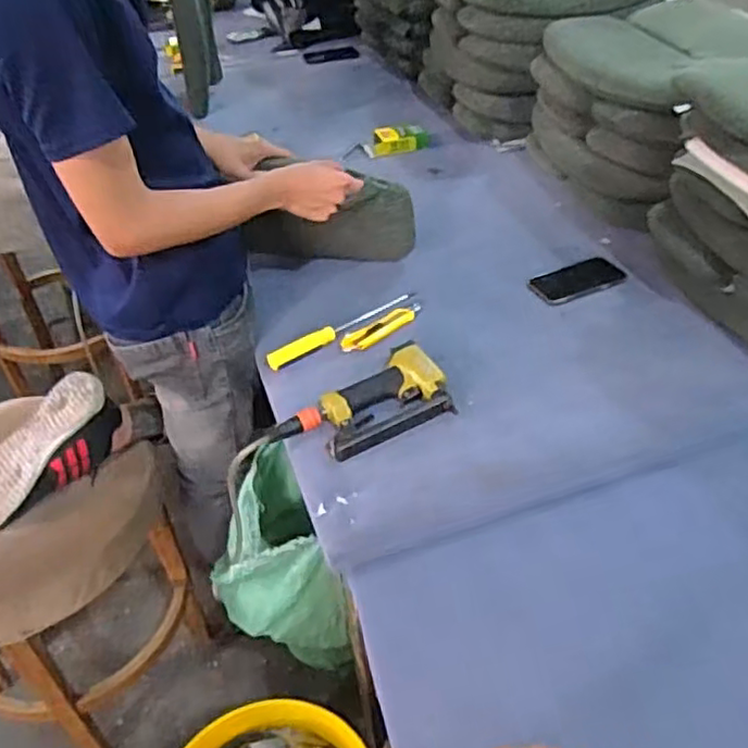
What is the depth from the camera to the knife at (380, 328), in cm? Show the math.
Opposite edges: (341, 349), (421, 307)
True size across the line of sight ≈ 14.4 cm
Size in the image = √((421 − 341)² + (349 − 307)²) = 90 px
Focal length ≈ 700 px
Distance = focal length × true size ÷ size in the image = 700 × 14.4 ÷ 90 = 112.0 cm
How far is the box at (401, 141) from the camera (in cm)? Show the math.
Opposite edges: (364, 147), (429, 137)
True size across the line of sight ≈ 15.4 cm
Size in the image = √((429 − 364)² + (147 − 137)²) = 66 px
Distance = focal length × true size ÷ size in the image = 700 × 15.4 ÷ 66 = 163.3 cm
